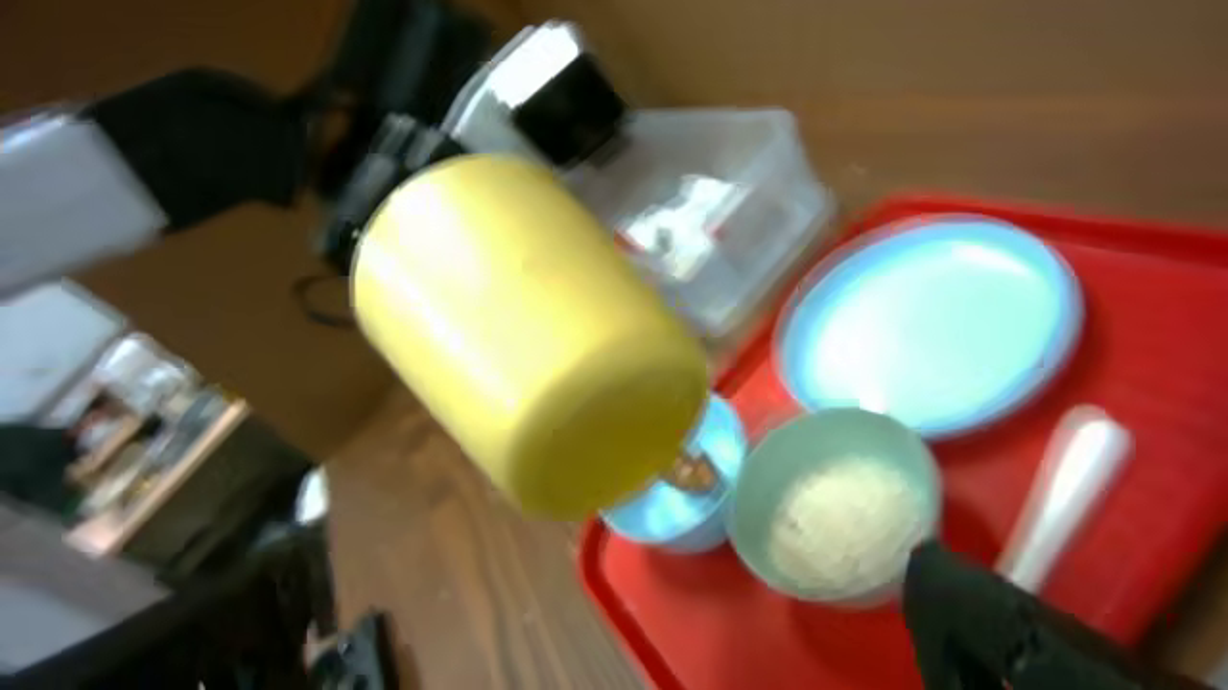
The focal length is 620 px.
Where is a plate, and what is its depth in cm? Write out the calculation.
Location: (931, 324)
Endpoints: (800, 289), (1067, 354)
Span in the image = sqrt((1067 - 800)**2 + (354 - 289)**2) = 275 px
Actual span ~ 19.0 cm
Distance from the camera = focal length * actual span / span in the image = 620 * 19.0 / 275 = 42.8 cm
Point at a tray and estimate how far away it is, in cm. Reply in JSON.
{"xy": [714, 633], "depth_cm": 38.9}
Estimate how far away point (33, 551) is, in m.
0.320
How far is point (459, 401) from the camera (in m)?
0.142
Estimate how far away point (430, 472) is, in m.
0.717
